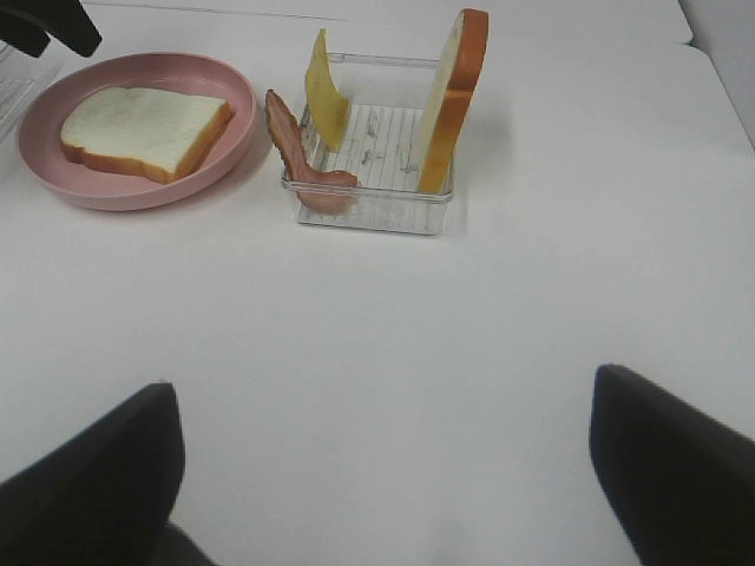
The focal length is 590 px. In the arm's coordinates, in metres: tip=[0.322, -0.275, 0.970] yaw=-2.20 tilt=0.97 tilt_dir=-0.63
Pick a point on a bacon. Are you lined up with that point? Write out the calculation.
Bacon: at (284, 130)
Going straight down, the gripper lands: below the picture
Offset right in the picture ≈ -0.063 m
Offset up in the picture ≈ 0.296 m
Picture right, in the arm's axes = (cos(yaw), sin(yaw)) = (cos(-2.20), sin(-2.20)) = (-0.589, -0.808)
Picture up, in the arm's axes = (-sin(yaw), cos(yaw)) = (0.808, -0.589)
Move = offset right × picture right + offset up × picture up = -0.063 × (-0.589, -0.808) + 0.296 × (0.808, -0.589) = (0.276, -0.123) m
New position = tip + move = (0.322, -0.275) + (0.276, -0.123) = (0.598, -0.398) m
Length of the move = √(0.276² + (-0.123)²) = 0.302 m
Lined up (within 0.02 m)? 0.302 ≥ 0.02, so no
